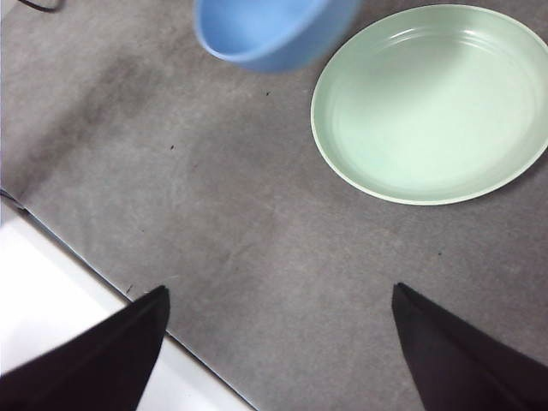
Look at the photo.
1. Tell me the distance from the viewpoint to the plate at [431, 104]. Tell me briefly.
352 mm or so.
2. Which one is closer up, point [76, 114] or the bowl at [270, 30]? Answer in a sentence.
The bowl at [270, 30] is closer to the camera.
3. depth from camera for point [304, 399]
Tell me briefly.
Estimated at 294 mm.
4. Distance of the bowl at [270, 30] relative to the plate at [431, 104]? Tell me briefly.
Looks like 167 mm.
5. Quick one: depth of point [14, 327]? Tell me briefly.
Roughly 403 mm.
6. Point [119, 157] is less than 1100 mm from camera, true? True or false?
true
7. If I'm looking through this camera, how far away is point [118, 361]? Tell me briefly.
About 91 mm from the camera.
